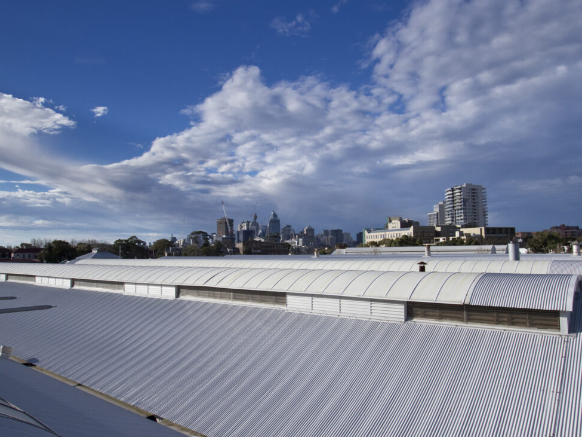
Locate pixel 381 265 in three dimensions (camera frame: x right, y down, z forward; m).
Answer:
(7.22, 3.87, 30.76)

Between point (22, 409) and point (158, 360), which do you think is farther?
point (158, 360)

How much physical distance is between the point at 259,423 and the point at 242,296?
28.9 feet

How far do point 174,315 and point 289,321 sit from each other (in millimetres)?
7347

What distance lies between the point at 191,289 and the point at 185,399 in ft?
30.6

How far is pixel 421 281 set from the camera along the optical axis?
1559cm

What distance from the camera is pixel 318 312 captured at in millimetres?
17448

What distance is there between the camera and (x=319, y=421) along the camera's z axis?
1151cm

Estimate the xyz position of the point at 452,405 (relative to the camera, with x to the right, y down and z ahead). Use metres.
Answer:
(4.54, 5.31, 10.68)

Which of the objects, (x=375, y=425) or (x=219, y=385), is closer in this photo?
(x=375, y=425)

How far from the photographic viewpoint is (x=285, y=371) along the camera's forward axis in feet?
46.4

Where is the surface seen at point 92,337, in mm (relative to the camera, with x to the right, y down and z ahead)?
(-10769, 6559, 21080)

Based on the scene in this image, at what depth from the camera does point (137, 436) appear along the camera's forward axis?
10.9 metres

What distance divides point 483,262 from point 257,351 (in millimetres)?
19407

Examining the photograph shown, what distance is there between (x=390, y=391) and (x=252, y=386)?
16.2ft

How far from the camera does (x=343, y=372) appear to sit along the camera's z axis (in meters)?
13.3

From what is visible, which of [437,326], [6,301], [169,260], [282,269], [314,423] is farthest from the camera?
[169,260]

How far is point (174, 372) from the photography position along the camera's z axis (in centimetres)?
1598

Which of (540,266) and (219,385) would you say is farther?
(540,266)

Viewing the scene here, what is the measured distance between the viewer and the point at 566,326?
1190 cm

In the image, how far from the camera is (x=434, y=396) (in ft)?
36.6

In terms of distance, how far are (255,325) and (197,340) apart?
9.03 ft

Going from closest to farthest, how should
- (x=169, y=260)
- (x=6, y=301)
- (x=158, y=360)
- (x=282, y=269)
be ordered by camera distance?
1. (x=158, y=360)
2. (x=282, y=269)
3. (x=6, y=301)
4. (x=169, y=260)
